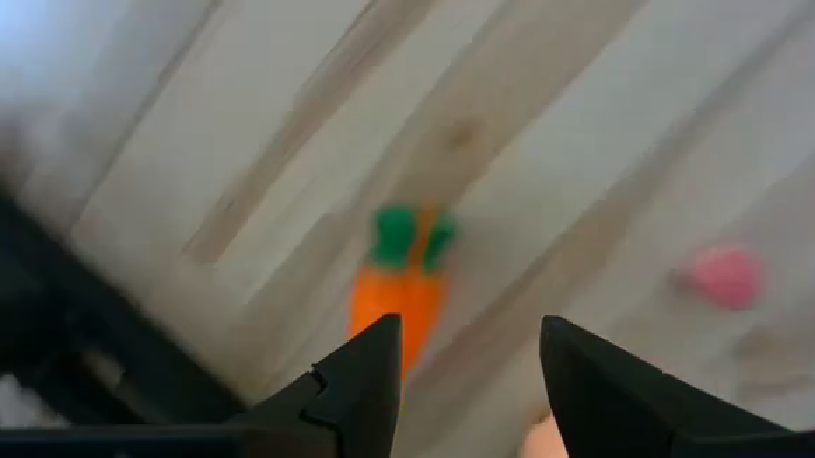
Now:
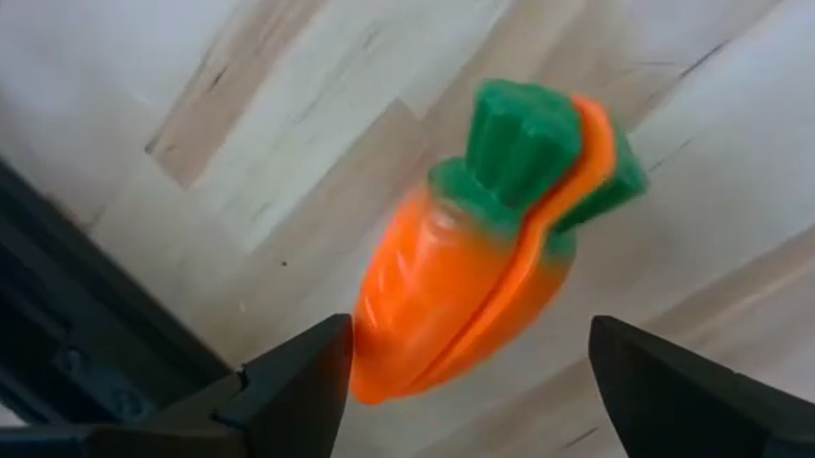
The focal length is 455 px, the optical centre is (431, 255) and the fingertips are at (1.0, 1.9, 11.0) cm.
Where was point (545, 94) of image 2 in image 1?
[405, 211]
